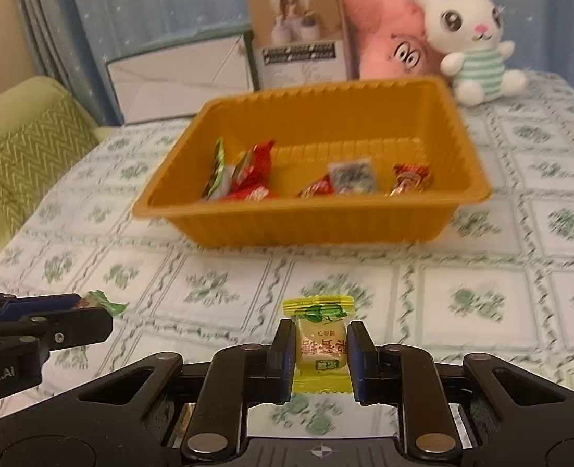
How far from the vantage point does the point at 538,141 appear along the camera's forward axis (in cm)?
37.6

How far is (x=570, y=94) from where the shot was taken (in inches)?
18.53

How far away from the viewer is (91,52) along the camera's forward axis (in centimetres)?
117.0

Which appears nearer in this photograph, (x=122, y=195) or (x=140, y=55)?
(x=122, y=195)

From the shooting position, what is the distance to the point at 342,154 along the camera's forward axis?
0.414 meters

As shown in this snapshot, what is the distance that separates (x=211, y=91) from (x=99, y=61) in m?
0.911

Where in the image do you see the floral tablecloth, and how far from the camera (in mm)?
(557, 294), 228 mm

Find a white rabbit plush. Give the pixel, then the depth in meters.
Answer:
[473,38], 0.419 meters

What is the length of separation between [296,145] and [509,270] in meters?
0.274

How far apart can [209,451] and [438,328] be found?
0.212 metres

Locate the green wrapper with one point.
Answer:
(106, 302)

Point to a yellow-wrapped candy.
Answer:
[322,341]

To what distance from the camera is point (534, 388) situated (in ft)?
0.219

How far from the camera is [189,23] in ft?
3.011

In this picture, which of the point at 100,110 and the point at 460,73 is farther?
the point at 100,110

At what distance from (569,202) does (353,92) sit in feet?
0.820

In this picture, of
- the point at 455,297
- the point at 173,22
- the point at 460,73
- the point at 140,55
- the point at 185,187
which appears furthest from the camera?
the point at 173,22

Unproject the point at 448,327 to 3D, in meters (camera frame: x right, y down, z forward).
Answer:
(0.104, 0.061, 0.233)

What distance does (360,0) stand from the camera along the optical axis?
0.468 m

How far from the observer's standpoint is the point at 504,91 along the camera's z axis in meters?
0.451

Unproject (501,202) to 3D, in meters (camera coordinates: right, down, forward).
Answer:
(0.192, -0.028, 0.312)
